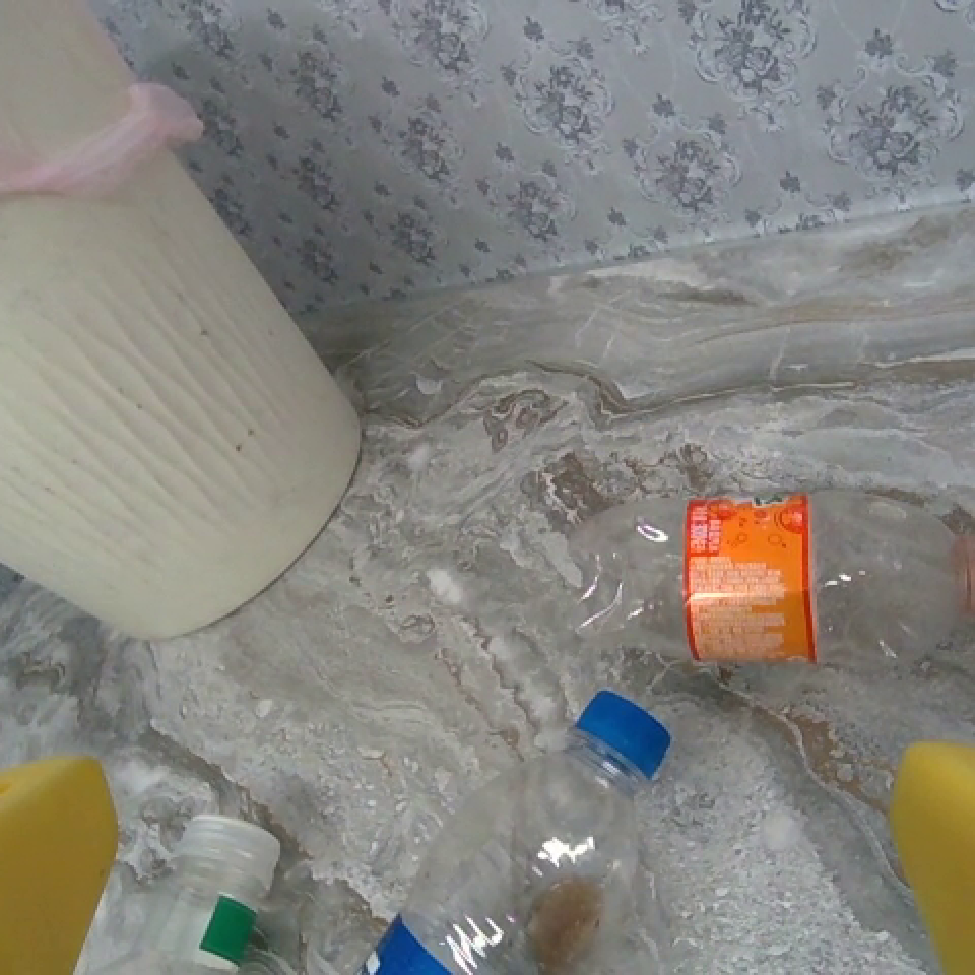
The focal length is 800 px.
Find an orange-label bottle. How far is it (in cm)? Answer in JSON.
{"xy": [797, 581], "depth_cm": 25.6}
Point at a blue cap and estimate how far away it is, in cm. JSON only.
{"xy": [624, 736], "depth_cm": 25.5}
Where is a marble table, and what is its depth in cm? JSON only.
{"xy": [510, 407], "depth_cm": 47.8}
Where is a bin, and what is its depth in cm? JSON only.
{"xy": [106, 427], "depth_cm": 38.2}
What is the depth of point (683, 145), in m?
0.473
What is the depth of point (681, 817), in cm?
27.4
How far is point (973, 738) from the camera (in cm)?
24.6
